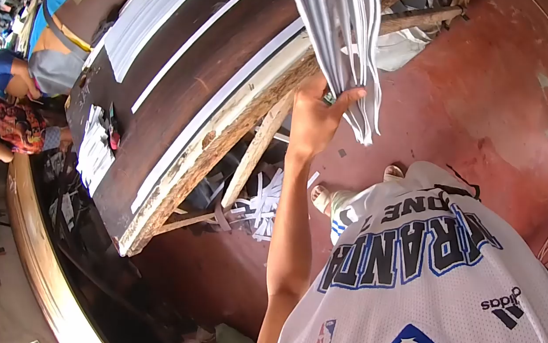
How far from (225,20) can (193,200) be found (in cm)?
115.9

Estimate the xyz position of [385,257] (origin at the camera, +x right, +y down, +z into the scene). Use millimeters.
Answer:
(126, 103, 287)

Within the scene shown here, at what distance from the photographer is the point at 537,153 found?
0.98 metres

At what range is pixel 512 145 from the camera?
1041 mm

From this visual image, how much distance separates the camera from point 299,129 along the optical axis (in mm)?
344

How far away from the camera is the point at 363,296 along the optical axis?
242 mm

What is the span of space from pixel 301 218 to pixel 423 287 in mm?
206

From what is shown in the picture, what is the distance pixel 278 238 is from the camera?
15.62 inches

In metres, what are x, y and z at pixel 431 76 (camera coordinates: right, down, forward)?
(0.818, -0.517, 1.203)

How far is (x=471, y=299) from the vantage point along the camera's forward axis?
155mm

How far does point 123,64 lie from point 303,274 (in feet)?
2.84

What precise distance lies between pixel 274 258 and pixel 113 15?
3.451 feet

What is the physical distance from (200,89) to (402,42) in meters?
0.98

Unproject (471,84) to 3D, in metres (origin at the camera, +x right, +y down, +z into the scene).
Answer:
(1.038, -0.480, 1.116)

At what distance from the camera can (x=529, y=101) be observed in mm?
995

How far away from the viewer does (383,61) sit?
119.6 centimetres

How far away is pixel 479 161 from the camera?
1.12 metres
